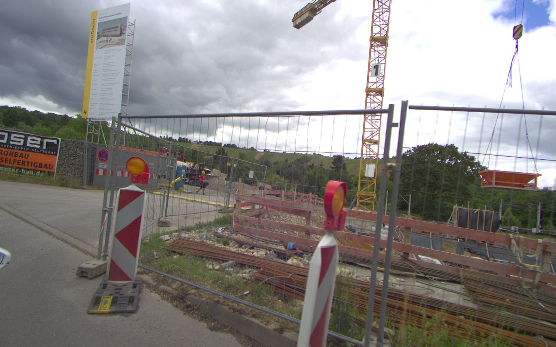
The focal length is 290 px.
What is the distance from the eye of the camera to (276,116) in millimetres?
2581

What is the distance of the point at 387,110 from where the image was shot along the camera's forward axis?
7.45ft

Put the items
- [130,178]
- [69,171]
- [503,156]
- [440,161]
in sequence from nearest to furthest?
[503,156] → [69,171] → [130,178] → [440,161]

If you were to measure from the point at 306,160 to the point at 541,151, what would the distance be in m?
1.56

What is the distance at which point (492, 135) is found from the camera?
1918 centimetres

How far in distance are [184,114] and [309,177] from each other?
241 feet

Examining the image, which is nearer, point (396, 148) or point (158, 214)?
point (396, 148)

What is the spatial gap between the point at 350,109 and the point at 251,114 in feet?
3.13

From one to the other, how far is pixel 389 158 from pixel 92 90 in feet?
56.3

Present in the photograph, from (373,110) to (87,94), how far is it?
56.9ft

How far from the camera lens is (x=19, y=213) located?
627 cm

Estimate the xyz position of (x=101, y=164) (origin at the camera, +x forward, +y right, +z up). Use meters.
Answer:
(12.67, -7.89, 0.73)

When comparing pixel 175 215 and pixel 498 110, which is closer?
pixel 498 110

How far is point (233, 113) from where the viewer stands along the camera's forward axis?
9.22ft

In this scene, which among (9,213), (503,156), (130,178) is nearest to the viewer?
(503,156)

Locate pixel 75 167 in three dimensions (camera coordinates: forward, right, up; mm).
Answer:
(12217, -8728, 552)

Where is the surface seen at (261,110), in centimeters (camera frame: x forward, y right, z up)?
(256, -16, 61)

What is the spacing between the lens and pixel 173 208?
994 cm

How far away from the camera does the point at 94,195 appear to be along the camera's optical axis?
10.7m

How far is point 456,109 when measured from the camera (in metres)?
1.95

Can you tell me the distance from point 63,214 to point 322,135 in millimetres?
7072

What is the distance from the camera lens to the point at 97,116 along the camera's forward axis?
1470 centimetres

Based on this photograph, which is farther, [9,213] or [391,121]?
[9,213]
